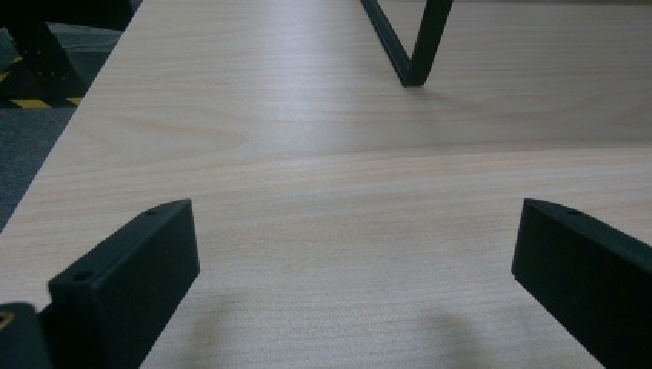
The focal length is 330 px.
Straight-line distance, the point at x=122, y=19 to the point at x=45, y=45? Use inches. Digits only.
9.8
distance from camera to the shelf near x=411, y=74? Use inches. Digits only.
7.7
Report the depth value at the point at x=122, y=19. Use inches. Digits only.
44.4
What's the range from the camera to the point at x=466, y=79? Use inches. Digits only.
8.3
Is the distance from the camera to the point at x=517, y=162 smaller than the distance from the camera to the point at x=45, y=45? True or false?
True.
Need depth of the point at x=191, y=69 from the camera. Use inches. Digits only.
7.8
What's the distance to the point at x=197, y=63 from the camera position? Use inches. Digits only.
8.0
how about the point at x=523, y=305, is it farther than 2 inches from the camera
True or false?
True.
